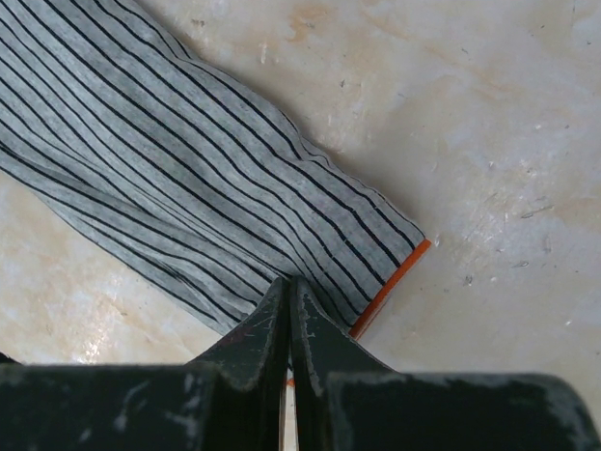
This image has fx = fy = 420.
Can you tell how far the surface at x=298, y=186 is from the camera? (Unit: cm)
13.6
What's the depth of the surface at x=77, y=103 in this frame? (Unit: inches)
5.9
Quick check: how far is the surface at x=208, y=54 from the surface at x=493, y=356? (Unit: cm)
15.1
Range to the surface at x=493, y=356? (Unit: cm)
15.4
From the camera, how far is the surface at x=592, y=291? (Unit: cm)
13.9
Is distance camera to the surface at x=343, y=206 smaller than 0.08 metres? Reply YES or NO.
NO.
